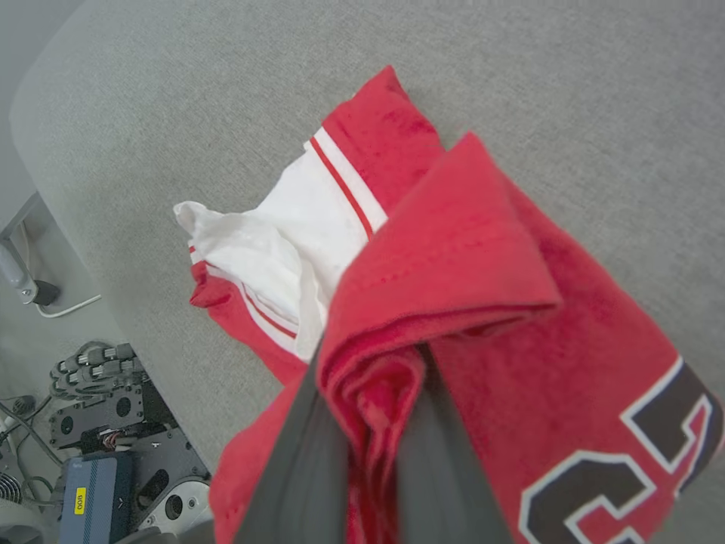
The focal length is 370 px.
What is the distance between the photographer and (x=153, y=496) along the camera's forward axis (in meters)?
0.48

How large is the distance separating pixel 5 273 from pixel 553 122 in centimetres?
105.8

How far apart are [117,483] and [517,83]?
620 mm

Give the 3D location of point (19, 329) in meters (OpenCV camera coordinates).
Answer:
(-0.787, 0.131, 0.829)

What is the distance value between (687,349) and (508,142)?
0.433ft

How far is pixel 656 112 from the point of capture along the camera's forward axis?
186 millimetres

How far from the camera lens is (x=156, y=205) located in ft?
0.94

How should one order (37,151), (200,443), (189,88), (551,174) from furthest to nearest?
(37,151) → (189,88) → (200,443) → (551,174)

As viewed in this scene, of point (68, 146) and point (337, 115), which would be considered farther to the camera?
point (68, 146)

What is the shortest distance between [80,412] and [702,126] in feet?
2.31

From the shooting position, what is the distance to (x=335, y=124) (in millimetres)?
204

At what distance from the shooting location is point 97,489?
469 mm

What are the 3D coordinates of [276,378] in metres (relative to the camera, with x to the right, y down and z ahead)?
(-0.051, 0.063, 0.219)

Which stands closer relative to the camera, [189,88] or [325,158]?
[325,158]

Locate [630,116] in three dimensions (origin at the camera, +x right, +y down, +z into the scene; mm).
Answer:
(143, -83, 189)

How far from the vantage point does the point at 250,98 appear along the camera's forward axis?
276 millimetres

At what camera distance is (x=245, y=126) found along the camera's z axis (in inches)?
10.62

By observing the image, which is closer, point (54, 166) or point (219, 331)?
point (219, 331)

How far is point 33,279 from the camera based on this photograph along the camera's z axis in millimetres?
786

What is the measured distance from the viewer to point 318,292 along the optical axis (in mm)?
183

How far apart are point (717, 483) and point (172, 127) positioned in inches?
15.51

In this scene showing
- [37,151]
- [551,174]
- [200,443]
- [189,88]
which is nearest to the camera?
[551,174]

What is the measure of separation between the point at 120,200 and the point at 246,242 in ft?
0.57
